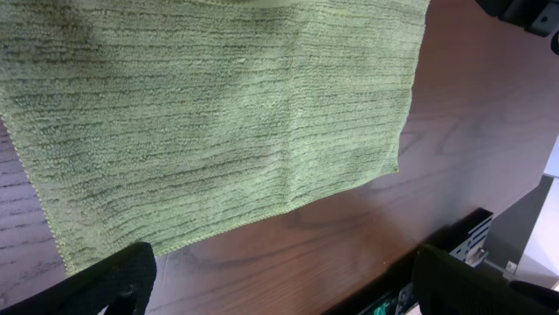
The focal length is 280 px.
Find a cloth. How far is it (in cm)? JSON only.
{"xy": [201, 114], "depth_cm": 17.6}
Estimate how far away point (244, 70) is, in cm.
18.2
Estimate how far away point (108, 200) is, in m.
0.162
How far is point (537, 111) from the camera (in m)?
0.550
